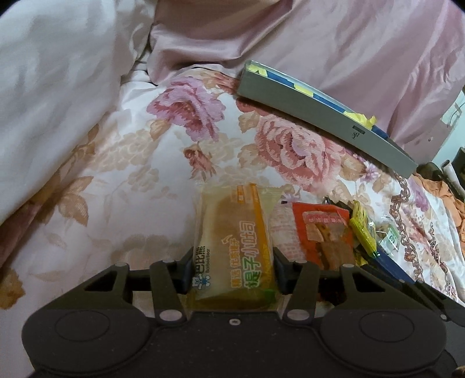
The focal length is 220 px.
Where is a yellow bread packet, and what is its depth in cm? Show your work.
Pixel: (233, 249)
Endpoints: (194, 245), (272, 248)
Size in the image = √((272 − 194)² + (248 − 245)²) = 78 px
Real size ≈ 4.6 cm
Depth = focal length × real size / size in the image = 220 × 4.6 / 78 = 13.0 cm
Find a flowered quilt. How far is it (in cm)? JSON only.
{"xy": [118, 201], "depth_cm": 18.2}
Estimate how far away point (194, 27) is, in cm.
29.5
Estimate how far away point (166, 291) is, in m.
0.072
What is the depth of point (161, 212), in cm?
19.1
